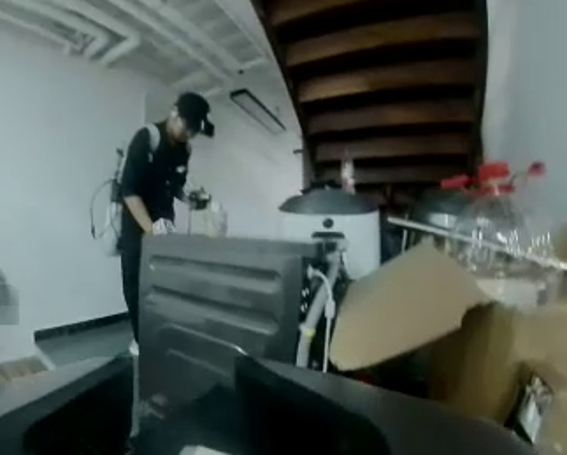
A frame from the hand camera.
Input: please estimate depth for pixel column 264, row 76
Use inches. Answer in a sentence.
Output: In camera coordinates, pixel column 264, row 76 has a depth of 112.2 inches.
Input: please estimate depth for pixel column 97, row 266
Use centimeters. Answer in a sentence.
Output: Pixel column 97, row 266 lies at roughly 176.0 centimeters from the camera.
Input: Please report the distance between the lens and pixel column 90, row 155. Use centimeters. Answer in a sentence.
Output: The camera is separated from pixel column 90, row 155 by 168.0 centimeters.
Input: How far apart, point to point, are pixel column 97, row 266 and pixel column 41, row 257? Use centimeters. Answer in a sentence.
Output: distance from pixel column 97, row 266 to pixel column 41, row 257 is roughly 48.5 centimeters
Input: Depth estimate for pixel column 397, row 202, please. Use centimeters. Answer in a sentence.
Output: The camera sees pixel column 397, row 202 at a depth of 232.0 centimeters.
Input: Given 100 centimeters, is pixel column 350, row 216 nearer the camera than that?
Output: No
